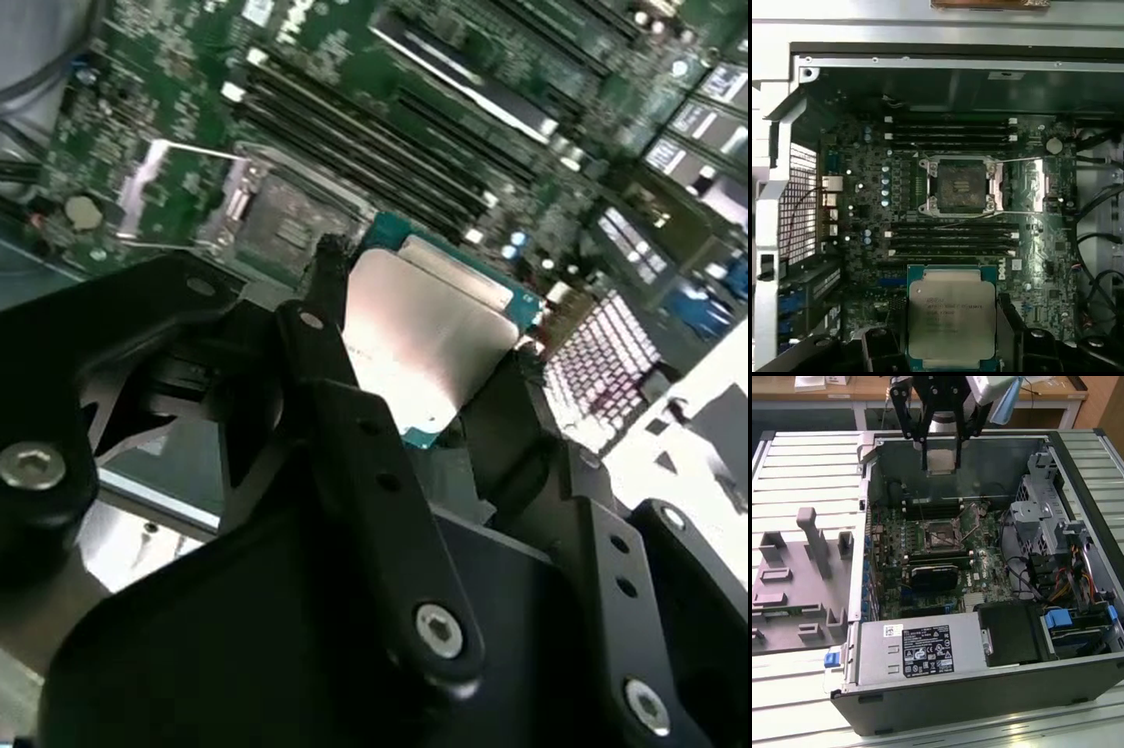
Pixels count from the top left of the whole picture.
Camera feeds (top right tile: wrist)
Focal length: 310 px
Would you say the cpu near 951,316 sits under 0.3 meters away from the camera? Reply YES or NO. YES
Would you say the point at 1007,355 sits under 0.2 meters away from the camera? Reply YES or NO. YES
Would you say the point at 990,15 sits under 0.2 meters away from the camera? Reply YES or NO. NO
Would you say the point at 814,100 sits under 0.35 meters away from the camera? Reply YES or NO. YES
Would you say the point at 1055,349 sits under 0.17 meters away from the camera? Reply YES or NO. YES
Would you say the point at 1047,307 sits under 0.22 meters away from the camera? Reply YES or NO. NO
